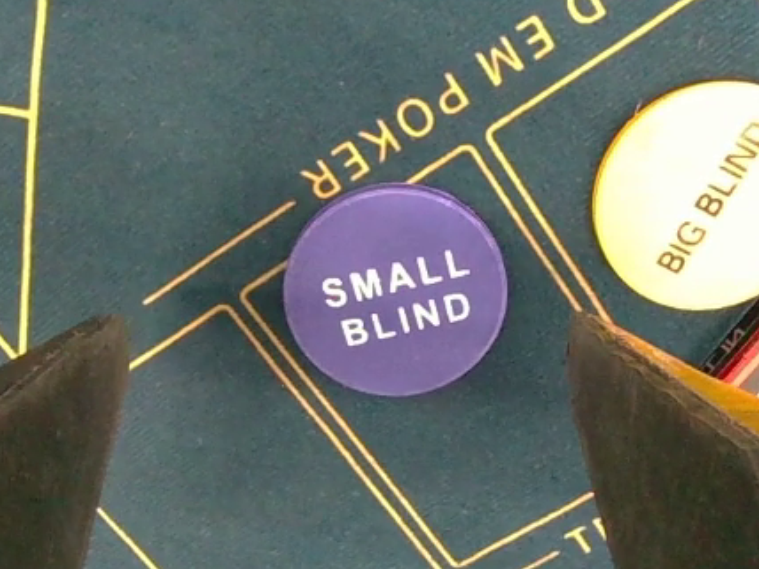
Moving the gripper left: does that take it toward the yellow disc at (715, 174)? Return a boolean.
False
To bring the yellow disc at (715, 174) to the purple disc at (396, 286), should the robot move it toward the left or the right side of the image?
Left
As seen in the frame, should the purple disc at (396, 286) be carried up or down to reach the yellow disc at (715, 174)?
Up
